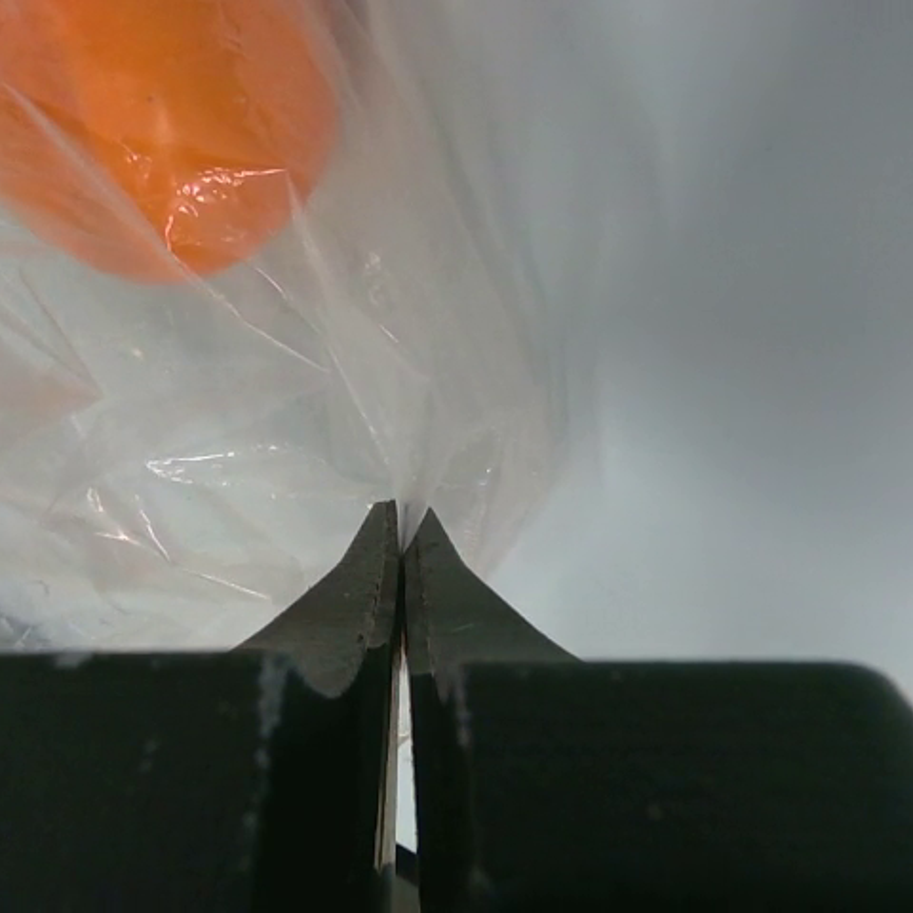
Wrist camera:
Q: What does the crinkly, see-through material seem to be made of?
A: Thin clear plastic
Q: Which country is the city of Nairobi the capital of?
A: Nairobi is the capital of Kenya.
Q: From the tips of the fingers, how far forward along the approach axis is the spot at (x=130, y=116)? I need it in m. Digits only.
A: 0.078
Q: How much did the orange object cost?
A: I can't tell from the photo.
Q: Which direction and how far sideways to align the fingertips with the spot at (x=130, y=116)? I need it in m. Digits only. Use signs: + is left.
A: 0.059
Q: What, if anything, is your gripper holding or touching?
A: My gripper's tips are pinching a clear plastic bag.
